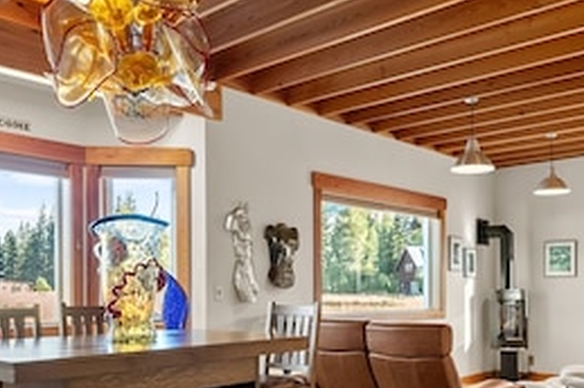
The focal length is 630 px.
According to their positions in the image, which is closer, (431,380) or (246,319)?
(431,380)

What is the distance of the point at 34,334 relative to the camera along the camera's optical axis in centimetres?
330

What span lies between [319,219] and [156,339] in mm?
3335

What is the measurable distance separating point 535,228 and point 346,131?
10.4 feet

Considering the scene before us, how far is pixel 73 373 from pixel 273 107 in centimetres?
399

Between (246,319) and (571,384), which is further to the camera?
(246,319)

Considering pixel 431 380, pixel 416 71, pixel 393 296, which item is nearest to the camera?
pixel 431 380

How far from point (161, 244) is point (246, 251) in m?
0.75

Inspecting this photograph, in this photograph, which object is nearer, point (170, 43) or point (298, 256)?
point (170, 43)

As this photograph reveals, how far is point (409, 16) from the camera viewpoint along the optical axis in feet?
13.0

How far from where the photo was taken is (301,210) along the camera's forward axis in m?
5.76

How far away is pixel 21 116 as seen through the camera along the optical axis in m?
4.53

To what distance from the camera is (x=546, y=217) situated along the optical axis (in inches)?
308

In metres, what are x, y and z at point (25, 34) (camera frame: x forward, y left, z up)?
(4.23, 1.61, 0.93)

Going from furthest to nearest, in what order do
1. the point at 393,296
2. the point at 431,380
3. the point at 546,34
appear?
1. the point at 393,296
2. the point at 546,34
3. the point at 431,380

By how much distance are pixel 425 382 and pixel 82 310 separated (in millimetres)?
1968

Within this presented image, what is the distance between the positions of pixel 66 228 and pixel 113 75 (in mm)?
2342

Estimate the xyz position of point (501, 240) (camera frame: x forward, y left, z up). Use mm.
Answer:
(7960, -2708, -615)

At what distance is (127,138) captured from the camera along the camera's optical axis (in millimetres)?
2987

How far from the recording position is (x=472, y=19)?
4.10 meters

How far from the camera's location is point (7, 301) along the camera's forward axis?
435 cm

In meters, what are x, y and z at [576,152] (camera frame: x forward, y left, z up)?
(7.47, -3.39, 0.47)

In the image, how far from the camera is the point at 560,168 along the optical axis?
780 cm
